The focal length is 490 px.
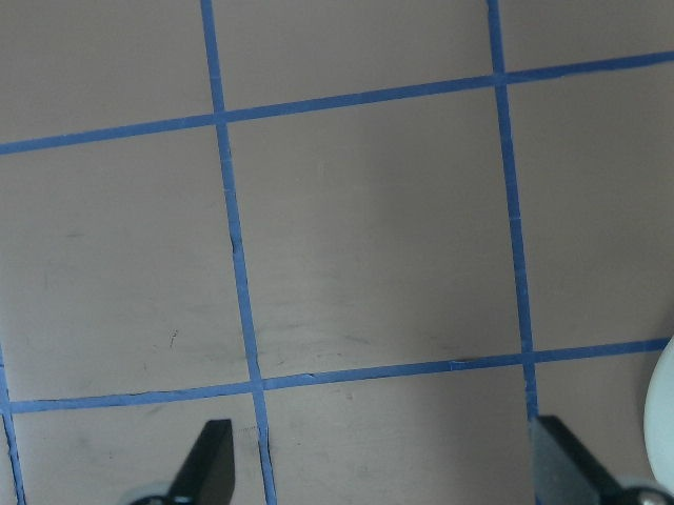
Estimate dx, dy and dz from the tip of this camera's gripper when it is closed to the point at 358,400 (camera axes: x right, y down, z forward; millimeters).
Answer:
(3, 74, 273)

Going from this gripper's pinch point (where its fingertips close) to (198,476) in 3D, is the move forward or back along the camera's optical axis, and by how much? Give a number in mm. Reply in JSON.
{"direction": "back", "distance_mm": 46}

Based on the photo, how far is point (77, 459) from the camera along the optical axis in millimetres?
453

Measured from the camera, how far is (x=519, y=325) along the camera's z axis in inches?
16.53

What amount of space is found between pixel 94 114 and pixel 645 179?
18.73 inches

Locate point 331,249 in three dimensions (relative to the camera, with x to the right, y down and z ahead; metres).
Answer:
(-0.009, -0.002, 0.425)

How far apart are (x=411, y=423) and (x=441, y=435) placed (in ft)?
0.09

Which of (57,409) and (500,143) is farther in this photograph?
(57,409)

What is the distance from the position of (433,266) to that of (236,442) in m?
0.24

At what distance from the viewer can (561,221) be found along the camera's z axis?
1.351 feet

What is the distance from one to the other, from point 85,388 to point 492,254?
0.39 m

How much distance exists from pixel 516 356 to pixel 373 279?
0.14 m

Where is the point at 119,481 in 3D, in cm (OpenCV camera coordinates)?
(-20.7, 21.4, 45.2)

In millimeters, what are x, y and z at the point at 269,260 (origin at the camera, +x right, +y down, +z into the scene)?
(-64, 8, 429)

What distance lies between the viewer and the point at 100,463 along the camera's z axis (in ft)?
1.48

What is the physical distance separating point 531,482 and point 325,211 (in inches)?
11.79

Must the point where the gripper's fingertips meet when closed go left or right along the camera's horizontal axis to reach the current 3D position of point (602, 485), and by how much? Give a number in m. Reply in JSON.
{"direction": "right", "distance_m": 0.047}

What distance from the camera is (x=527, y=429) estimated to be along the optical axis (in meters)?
0.43

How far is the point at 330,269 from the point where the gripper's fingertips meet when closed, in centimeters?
27.0

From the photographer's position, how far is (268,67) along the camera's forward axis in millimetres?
417

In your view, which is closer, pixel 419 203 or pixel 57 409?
pixel 419 203

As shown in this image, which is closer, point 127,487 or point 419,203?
point 419,203

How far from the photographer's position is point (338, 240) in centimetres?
42.4

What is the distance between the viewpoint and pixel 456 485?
0.43 metres

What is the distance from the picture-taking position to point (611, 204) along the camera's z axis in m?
0.41
